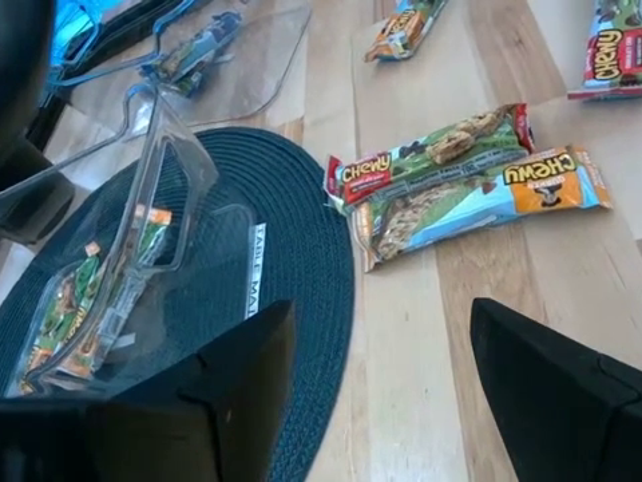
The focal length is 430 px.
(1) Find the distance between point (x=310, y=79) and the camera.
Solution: around 14.7in
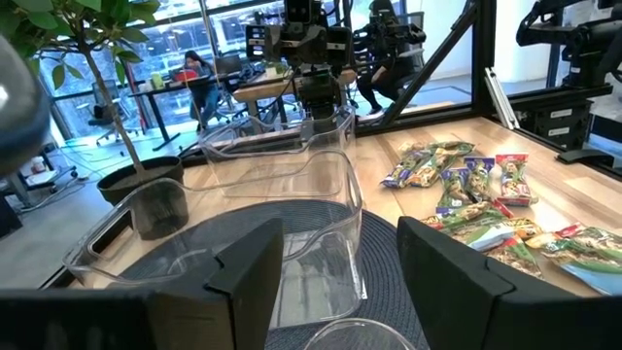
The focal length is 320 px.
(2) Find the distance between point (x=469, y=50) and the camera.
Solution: around 27.7in
